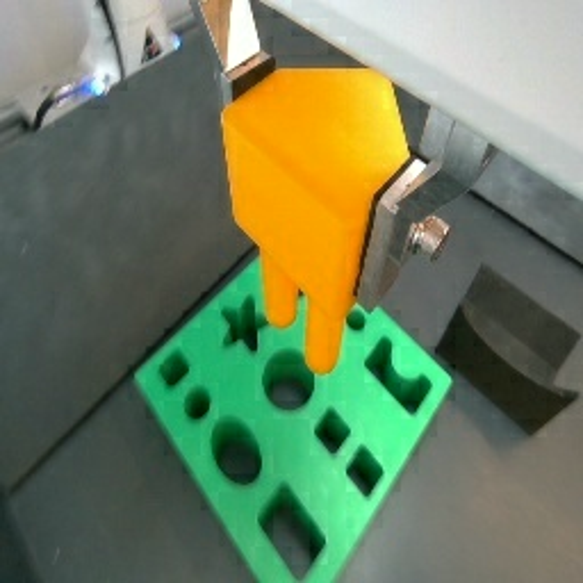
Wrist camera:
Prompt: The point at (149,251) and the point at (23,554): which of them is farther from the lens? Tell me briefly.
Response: I think the point at (149,251).

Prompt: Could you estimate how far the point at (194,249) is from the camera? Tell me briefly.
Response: Around 0.453 meters.

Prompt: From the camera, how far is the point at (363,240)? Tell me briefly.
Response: Approximately 0.117 meters.

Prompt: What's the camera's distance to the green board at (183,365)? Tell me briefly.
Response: 0.396 meters, roughly.

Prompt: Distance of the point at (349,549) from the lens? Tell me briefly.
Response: It's roughly 0.299 meters from the lens.

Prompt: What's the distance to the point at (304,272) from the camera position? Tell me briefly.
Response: I'd say 0.141 meters.

